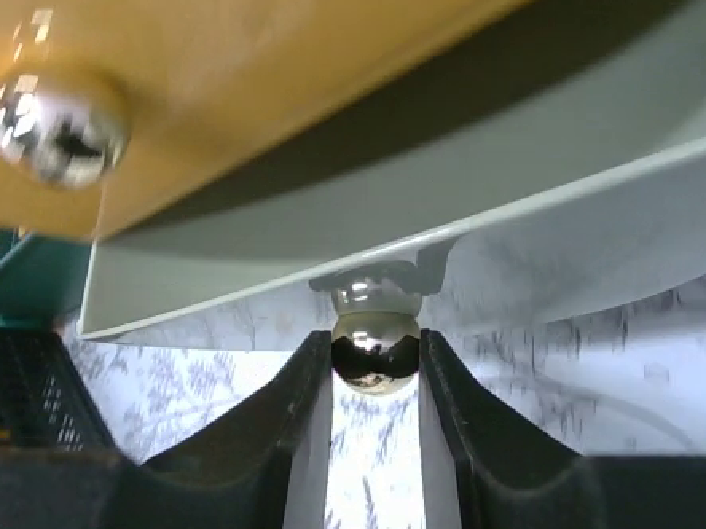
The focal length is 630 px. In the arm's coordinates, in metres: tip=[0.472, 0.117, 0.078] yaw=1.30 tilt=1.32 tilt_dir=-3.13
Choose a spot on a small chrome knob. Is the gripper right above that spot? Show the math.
Small chrome knob: at (58, 123)
Spot straight below the gripper: (530, 374)
Error right in the image ≈ 0.005 m, ignoring height (the point only appears left of the landing spot because of the viewpoint)
Error up in the image ≈ 0.026 m
Image right, in the arm's axes = (cos(yaw), sin(yaw)) = (cos(1.30), sin(1.30)) = (0.267, 0.964)
Image up, in the arm's axes = (-sin(yaw), cos(yaw)) = (-0.964, 0.267)
Move = error right * image right + error up * image up = 0.005 * (0.267, 0.964) + 0.026 * (-0.964, 0.267) = (-0.024, 0.012) m
Goal = tip + move = (0.472, 0.117) + (-0.024, 0.012) = (0.448, 0.129) m
Distance to move = sqrt((-0.024)^2 + 0.012^2) = 0.027 m
Lined up (within 0.02 m)? 0.027 >= 0.02, so no
